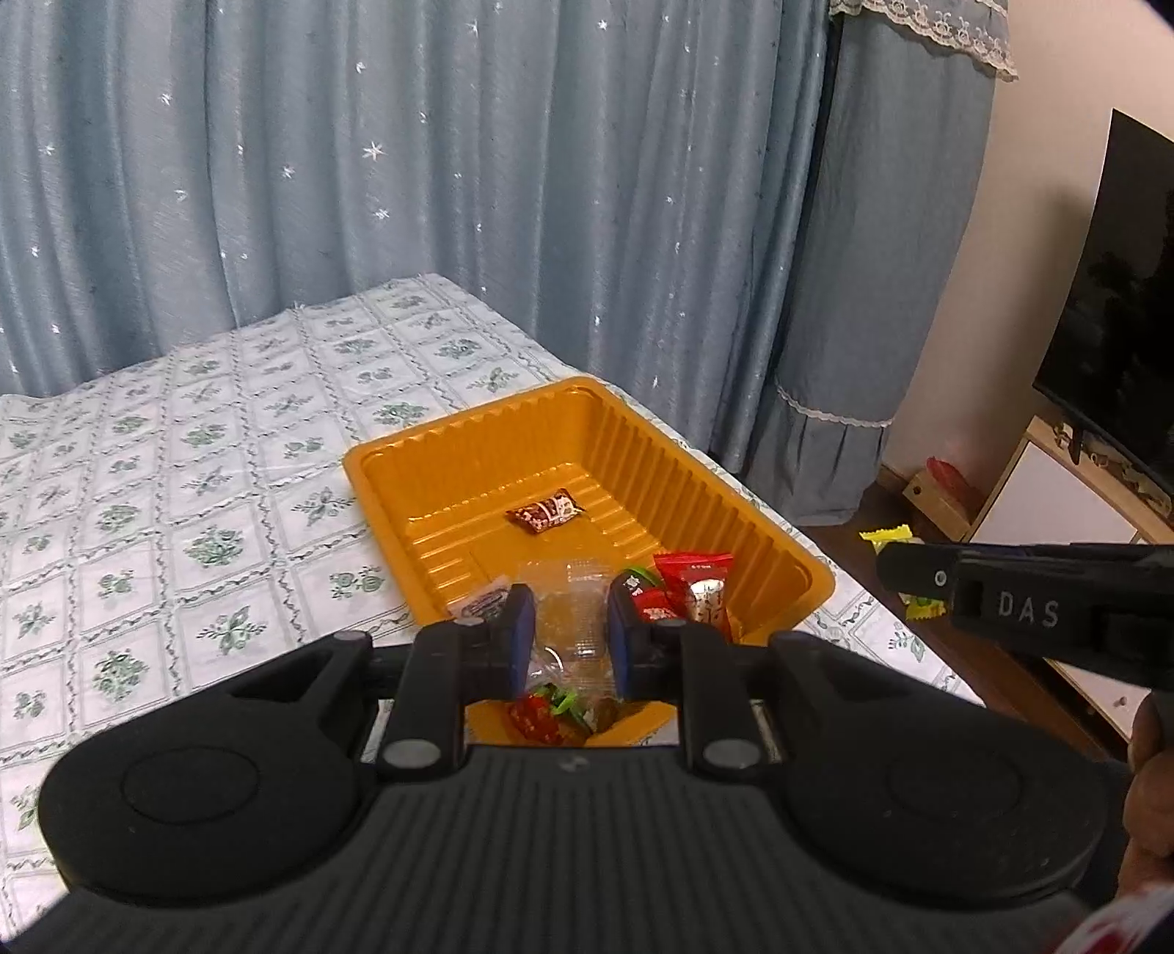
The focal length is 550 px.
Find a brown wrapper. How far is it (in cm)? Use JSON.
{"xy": [547, 509], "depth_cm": 41.0}
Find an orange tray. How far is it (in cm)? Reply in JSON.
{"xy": [470, 447], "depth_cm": 42.1}
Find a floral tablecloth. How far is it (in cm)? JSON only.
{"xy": [184, 454], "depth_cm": 45.6}
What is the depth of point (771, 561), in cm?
32.5
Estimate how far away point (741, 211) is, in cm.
116.1
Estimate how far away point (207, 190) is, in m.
0.568
